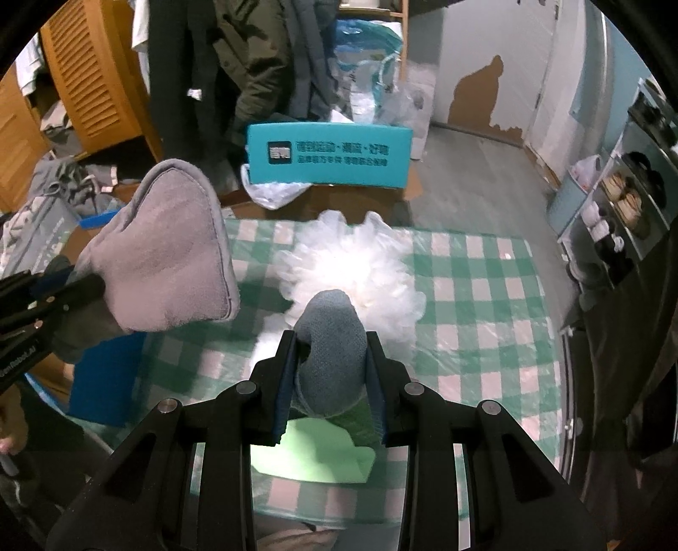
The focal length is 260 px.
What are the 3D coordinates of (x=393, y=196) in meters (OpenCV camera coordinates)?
(0.155, -0.186, 0.591)

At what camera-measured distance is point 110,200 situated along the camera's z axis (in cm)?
79.3

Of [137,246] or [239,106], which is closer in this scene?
[137,246]

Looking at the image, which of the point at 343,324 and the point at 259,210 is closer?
the point at 343,324

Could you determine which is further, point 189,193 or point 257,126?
point 257,126

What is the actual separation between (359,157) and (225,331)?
41.3 cm

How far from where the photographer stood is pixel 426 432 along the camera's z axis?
5.8cm

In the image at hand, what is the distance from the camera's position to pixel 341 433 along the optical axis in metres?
0.229

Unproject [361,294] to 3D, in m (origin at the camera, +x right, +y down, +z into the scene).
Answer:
(0.030, 0.018, 0.232)

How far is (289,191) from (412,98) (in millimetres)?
349

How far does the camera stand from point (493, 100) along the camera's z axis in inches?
41.98

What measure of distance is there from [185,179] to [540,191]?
1.569m

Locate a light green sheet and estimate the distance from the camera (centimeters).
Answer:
[309,454], 21.2 centimeters

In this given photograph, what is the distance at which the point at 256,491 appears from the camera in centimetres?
20.2

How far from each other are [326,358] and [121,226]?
15.7 cm

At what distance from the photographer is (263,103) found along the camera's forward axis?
43.7cm

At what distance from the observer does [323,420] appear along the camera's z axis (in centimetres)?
23.5

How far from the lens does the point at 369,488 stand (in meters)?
0.204

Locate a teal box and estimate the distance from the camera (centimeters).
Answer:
[329,155], 49.9 centimeters
